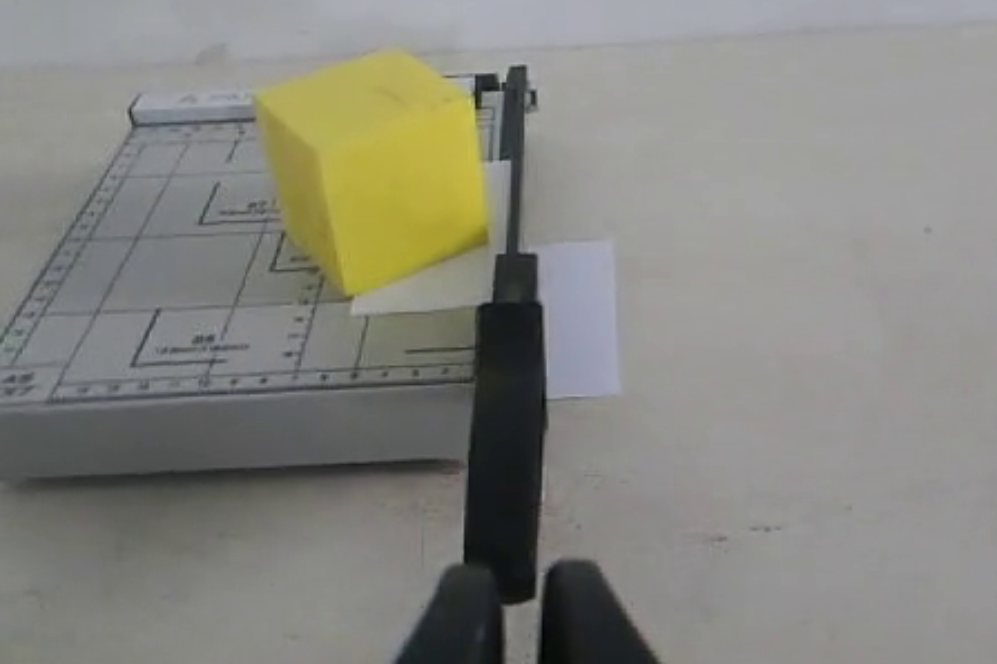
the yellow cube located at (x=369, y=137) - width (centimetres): 7.8
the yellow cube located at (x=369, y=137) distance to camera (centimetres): 37.4
